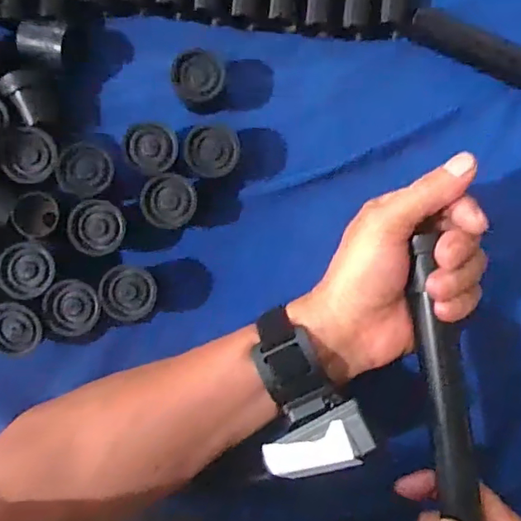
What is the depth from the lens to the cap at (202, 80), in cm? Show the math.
Edges: (198, 48), (198, 112)
Real span across the view ≈ 4.2 cm
Span in pixels = 112 - 48 = 64 px
Focal length ≈ 530 px
Depth = focal length * real span / span in pixels = 530 * 4.2 / 64 = 34.8 cm
